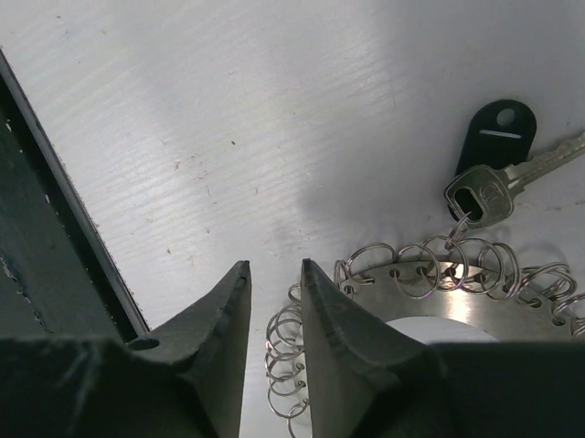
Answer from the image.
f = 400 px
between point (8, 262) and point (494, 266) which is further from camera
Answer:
I'd go with point (8, 262).
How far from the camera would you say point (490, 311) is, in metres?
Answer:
Maybe 0.169 m.
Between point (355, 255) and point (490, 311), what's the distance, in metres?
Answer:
Roughly 0.061 m in a straight line.
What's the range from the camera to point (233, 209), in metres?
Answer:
Around 0.190 m.
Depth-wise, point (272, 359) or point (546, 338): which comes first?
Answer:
Pretty sure it's point (546, 338).
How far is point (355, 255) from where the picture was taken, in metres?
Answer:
About 0.179 m from the camera.
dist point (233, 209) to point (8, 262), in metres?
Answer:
It comes to 0.179 m.
